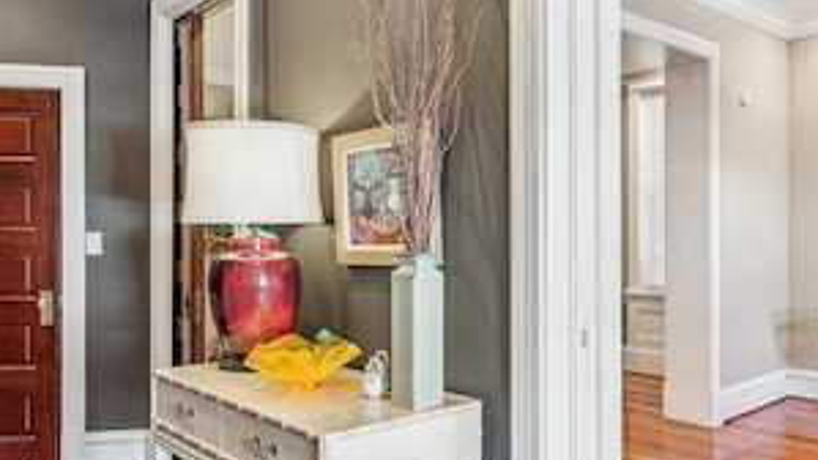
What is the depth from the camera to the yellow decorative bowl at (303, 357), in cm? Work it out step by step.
Opposite edges: (244, 364), (360, 357)
Actual span across the view ≈ 33.5 cm
Span in pixels = √((360 - 244)² + (364 - 357)²) = 116 px
Focal length ≈ 750 px
Depth = focal length · actual span / span in pixels = 750 · 33.5 / 116 = 216.6 cm
